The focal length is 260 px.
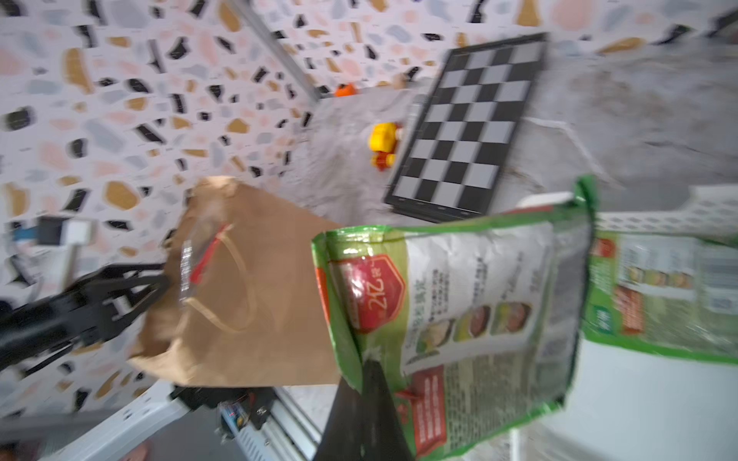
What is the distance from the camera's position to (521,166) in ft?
1.399

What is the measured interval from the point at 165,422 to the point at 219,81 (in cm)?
72.9

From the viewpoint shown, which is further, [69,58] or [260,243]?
[69,58]

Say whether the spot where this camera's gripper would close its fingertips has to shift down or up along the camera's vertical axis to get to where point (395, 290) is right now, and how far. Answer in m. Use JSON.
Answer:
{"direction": "up", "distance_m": 0.031}

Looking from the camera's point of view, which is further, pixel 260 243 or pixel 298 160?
pixel 298 160

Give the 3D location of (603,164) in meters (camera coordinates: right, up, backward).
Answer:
(0.341, 0.085, -0.366)

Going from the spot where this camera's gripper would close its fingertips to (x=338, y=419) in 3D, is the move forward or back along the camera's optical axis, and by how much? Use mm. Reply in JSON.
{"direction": "back", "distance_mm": 28}

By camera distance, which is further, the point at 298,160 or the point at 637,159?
the point at 298,160

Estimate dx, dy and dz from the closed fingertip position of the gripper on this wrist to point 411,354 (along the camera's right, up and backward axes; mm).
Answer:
(17, 7, 0)

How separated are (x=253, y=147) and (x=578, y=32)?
0.797m

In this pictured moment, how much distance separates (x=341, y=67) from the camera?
74.7 centimetres

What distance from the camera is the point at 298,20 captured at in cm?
66.7

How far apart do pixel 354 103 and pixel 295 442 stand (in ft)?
2.517

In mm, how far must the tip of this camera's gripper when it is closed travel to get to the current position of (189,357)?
262

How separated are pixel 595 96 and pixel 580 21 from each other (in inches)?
4.90

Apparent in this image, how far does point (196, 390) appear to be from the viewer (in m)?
0.458

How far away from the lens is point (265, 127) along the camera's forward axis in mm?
811

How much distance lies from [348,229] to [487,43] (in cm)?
60.3

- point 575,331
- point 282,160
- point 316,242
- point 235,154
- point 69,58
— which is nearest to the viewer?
point 316,242

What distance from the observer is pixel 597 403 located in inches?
11.25

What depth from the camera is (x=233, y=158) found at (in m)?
0.764

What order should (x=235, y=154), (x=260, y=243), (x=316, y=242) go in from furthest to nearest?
(x=235, y=154) > (x=260, y=243) > (x=316, y=242)

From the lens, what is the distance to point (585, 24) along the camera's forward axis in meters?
0.421

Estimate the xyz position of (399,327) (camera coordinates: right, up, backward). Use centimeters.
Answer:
(1.3, -3.2, -9.0)

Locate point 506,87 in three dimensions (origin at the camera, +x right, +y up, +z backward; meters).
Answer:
(0.251, 0.233, -0.454)

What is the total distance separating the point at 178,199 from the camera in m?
0.687

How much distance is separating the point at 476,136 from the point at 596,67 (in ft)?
0.694
